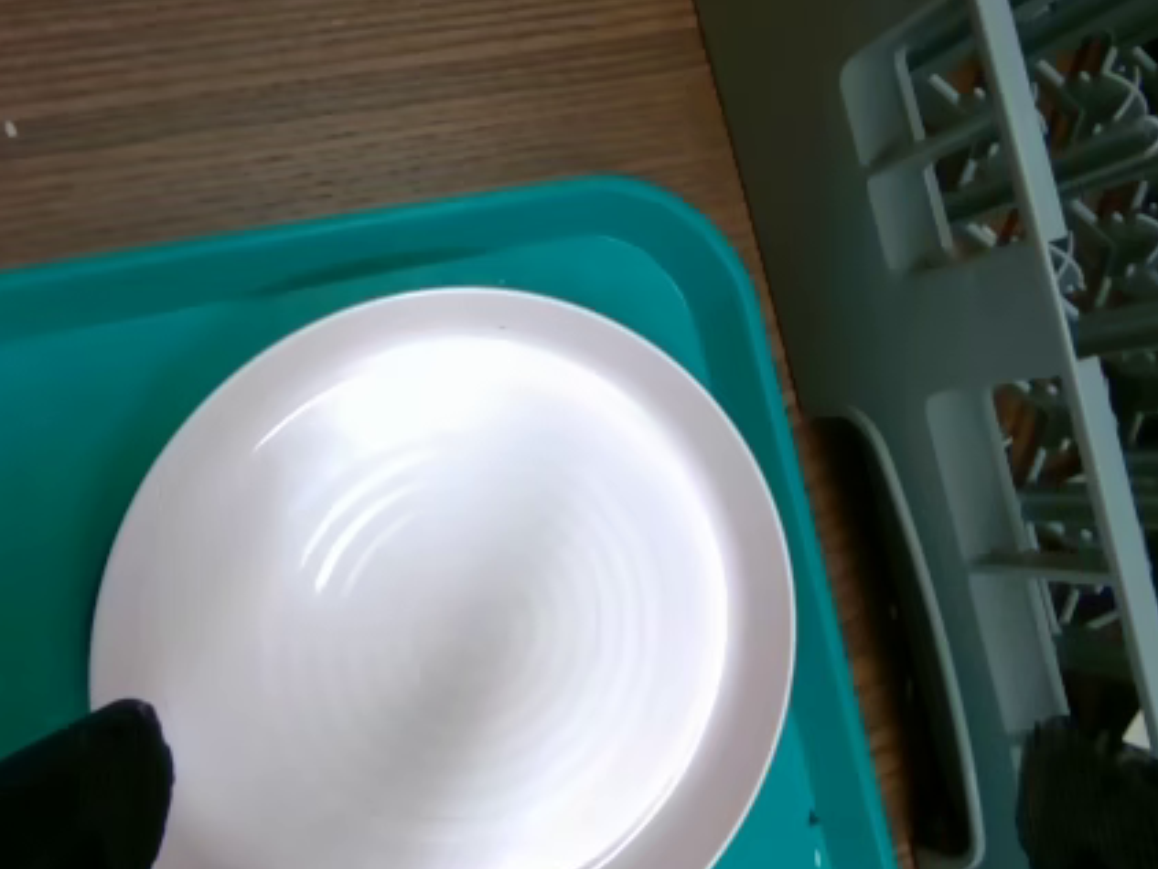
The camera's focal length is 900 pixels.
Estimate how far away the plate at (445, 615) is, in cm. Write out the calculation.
Actual span ~ 18.4 cm
Edge pixels: (97, 607), (791, 607)
Span in pixels = 791 - 97 = 694 px
Distance from the camera = focal length * actual span / span in pixels = 900 * 18.4 / 694 = 23.9 cm
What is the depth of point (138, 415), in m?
0.225
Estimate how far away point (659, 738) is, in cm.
26.7
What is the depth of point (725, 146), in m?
0.297
